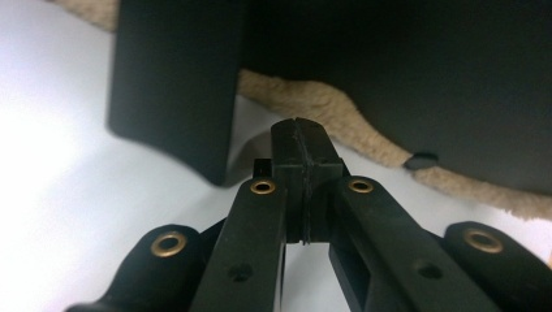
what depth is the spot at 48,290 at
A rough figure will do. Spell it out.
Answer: One hundred eleven millimetres
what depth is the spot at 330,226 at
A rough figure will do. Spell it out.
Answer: Eighty-nine millimetres
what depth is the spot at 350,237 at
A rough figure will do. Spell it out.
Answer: Seventy millimetres
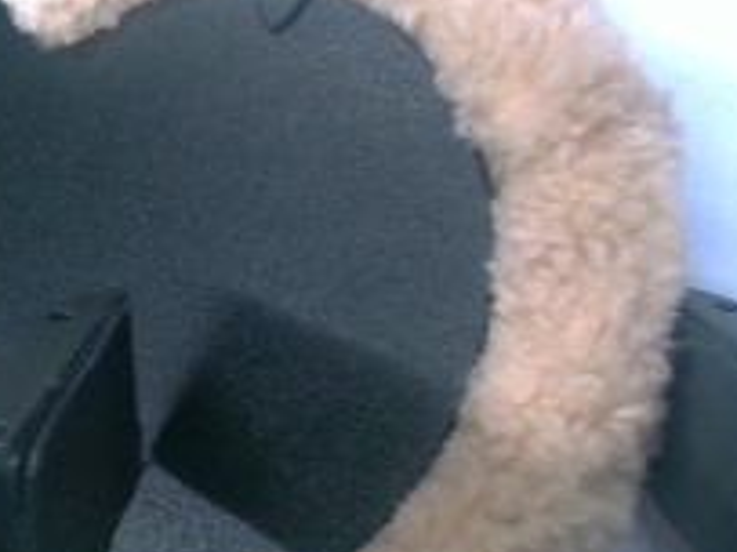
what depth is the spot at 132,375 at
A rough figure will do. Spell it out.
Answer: Ninety-three millimetres
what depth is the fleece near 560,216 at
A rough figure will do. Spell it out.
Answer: Eighty-five millimetres
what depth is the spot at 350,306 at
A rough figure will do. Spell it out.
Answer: Ninety-three millimetres
